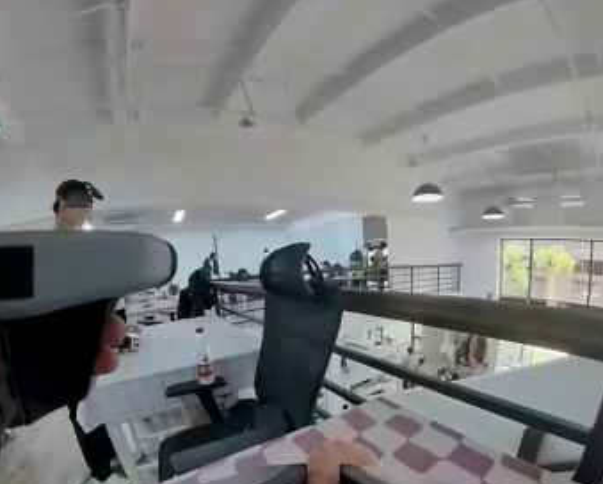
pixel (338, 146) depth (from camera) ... 498.5 centimetres.
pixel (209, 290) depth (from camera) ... 247.7 centimetres.
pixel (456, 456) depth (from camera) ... 34.3 centimetres.
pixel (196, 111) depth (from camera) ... 378.8 centimetres.
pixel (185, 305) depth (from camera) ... 232.6 centimetres.
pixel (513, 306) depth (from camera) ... 42.7 centimetres.
